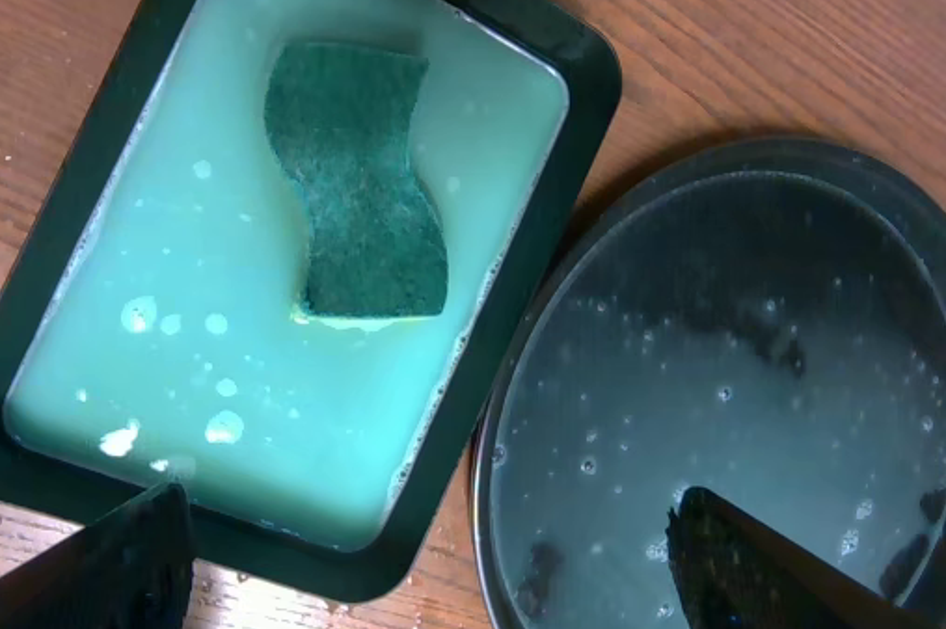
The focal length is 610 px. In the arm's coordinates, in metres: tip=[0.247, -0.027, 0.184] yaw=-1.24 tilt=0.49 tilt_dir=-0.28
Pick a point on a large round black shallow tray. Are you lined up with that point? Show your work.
Large round black shallow tray: at (764, 397)
Spot straight below the gripper: (311, 352)
Error right in the image ≈ 0.260 m
Error up in the image ≈ -0.034 m
Image right, in the arm's axes = (cos(yaw), sin(yaw)) = (cos(-1.24), sin(-1.24)) = (0.325, -0.946)
Image up, in the arm's axes = (-sin(yaw), cos(yaw)) = (0.946, 0.325)
Move = error right × image right + error up × image up = 0.260 × (0.325, -0.946) + (-0.034) × (0.946, 0.325) = (0.052, -0.257) m
Goal = tip + move = (0.247, -0.027) + (0.052, -0.257) = (0.299, -0.284) m
Length of the move = √(0.052² + (-0.257)²) = 0.262 m
Lined up (within 0.02 m)? 0.262 ≥ 0.02, so no
